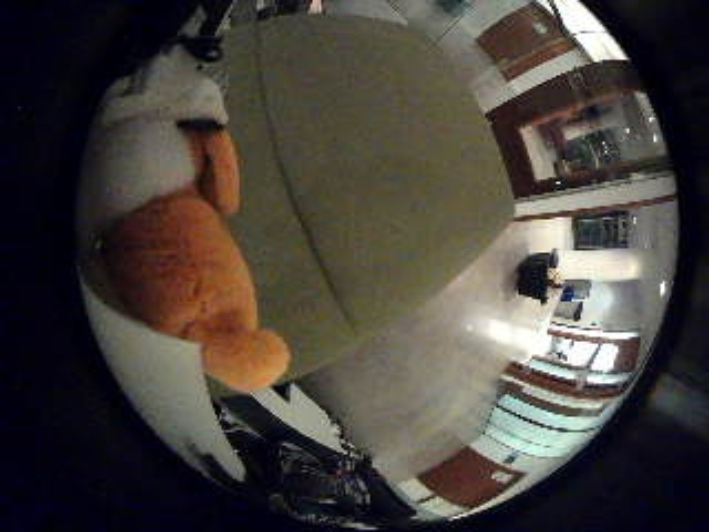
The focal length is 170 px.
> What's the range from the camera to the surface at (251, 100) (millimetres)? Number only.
162
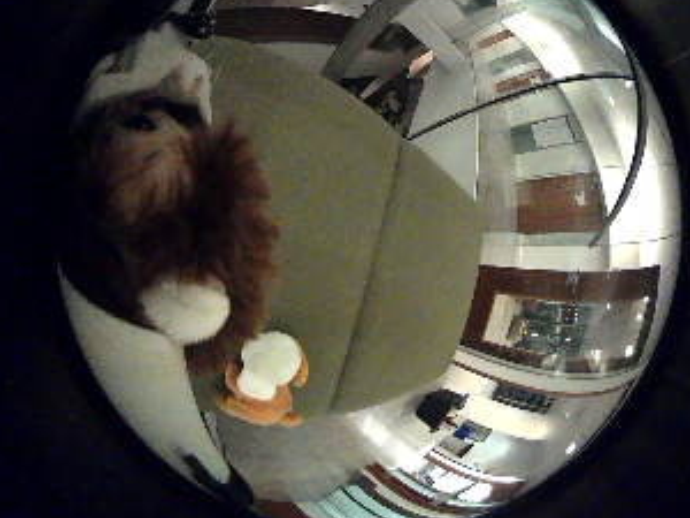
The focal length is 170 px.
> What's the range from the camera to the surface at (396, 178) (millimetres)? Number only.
340
